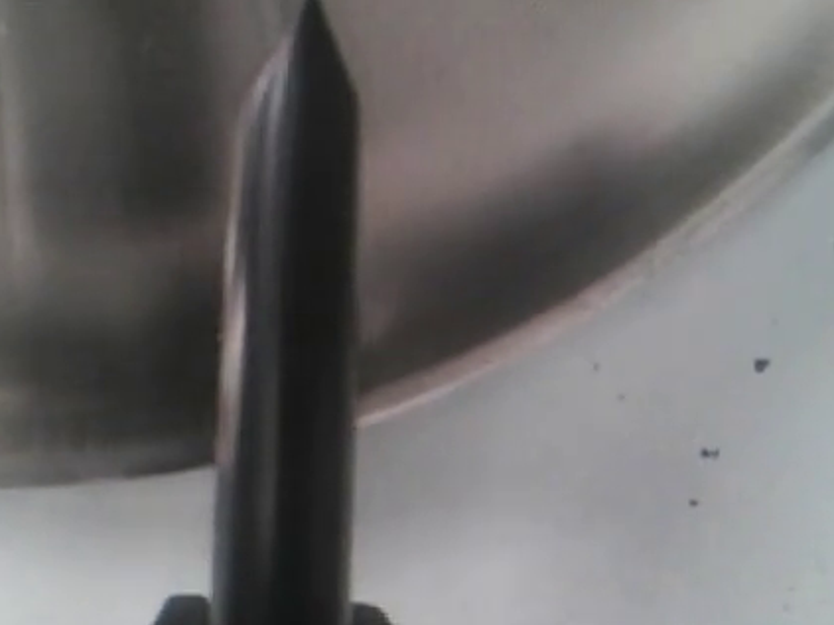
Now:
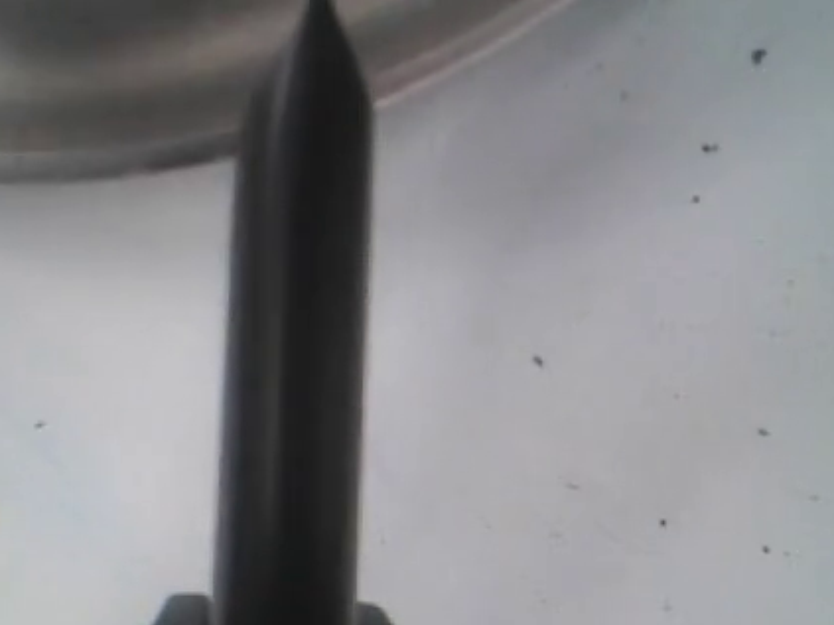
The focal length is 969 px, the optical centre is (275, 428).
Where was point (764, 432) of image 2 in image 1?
out of view
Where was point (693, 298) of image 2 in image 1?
[690, 599]
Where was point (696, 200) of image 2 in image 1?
[694, 504]
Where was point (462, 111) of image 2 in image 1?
[454, 408]
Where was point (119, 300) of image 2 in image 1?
[75, 588]
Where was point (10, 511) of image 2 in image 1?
out of view
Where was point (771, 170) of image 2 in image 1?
[772, 476]
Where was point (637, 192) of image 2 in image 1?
[634, 492]
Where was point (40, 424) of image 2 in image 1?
out of view
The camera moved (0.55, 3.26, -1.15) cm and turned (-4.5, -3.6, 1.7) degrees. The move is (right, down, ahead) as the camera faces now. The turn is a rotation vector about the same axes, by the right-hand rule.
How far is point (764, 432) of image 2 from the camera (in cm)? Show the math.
In image 1: out of view, so can't triangulate
Estimated depth ≈ 16.3 cm
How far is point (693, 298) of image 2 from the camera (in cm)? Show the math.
In image 1: (690, 599)
Lens distortion: small
With the camera's turn undone = (690, 599) rotated by (4.5, 3.6, -1.7) degrees = (763, 512)
Parallax in y = 512 - 298 = 214 px
Pixels from centre = 512 - 428 = 84 px
Depth = (focal length * move down - pixels from centre * move ahead) / parallax = (969 * 3.26 - 84 * (-1.15)) / 214 = (3158.94 - (-96.6)) / 214 = 3255.54 / 214 = 15.2 cm
